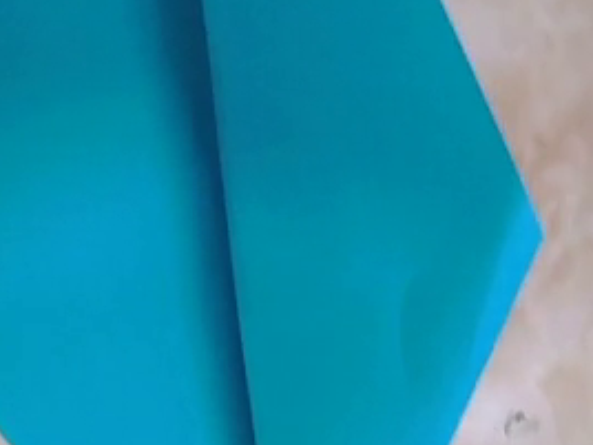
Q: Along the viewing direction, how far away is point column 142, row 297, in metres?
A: Close to 0.156 m.
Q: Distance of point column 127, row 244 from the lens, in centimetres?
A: 15.3 cm or so.
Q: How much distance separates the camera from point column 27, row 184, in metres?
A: It's about 0.143 m away.
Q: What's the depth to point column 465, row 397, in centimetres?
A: I'd say 20.6 cm.
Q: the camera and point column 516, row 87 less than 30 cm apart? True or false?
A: True.
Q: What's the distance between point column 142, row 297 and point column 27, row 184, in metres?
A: It's about 0.028 m.
